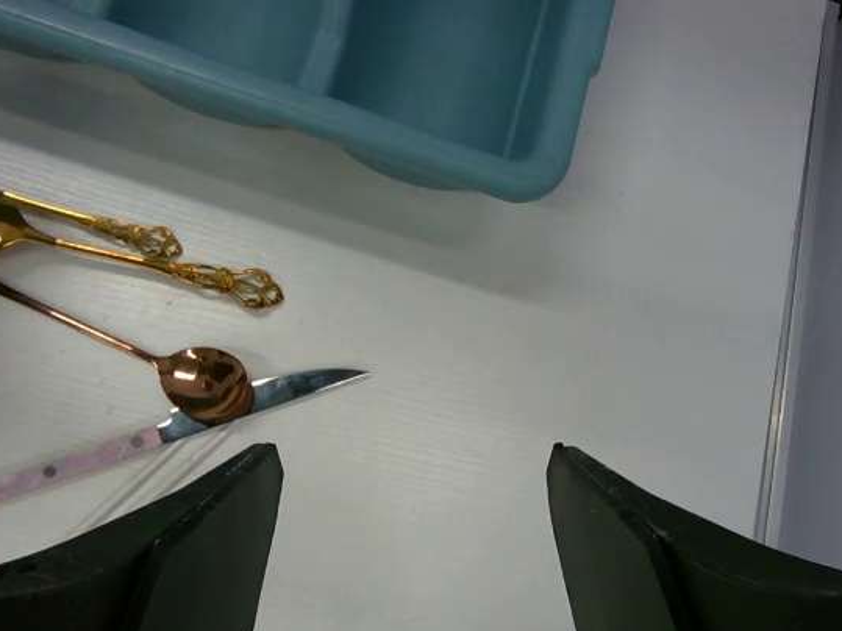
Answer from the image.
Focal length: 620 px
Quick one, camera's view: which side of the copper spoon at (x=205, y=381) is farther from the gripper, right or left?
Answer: Left
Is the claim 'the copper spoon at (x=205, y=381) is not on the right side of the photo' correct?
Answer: Yes
